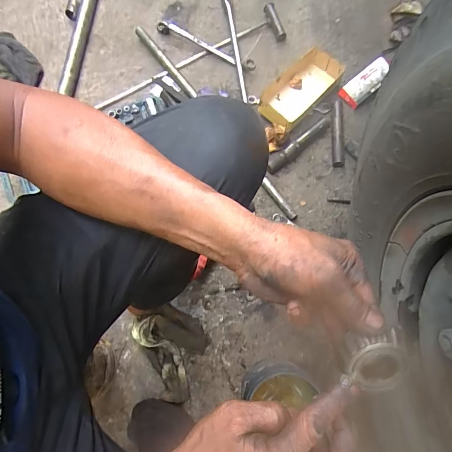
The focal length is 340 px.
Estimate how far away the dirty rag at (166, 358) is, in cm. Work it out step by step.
Edges: (135, 309), (182, 404)
Actual size ~ 22.0 cm
Size in the image = sqrt((182 - 135)**2 + (404 - 309)**2) = 106 px
Distance from the camera = focal length * actual size / size in the image = 340 * 22.0 / 106 = 70.6 cm
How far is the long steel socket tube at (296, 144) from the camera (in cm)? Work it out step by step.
Edges: (267, 169), (330, 122)
Actual size ~ 18.5 cm
Size in the image = sqrt((330 - 267)**2 + (169 - 122)**2) = 79 px
Distance from the camera = focal length * actual size / size in the image = 340 * 18.5 / 79 = 79.6 cm
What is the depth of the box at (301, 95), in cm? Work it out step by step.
Edges: (330, 55), (267, 120)
Actual size ~ 21.9 cm
Size in the image = sqrt((330 - 267)**2 + (120 - 55)**2) = 91 px
Distance from the camera = focal length * actual size / size in the image = 340 * 21.9 / 91 = 81.8 cm
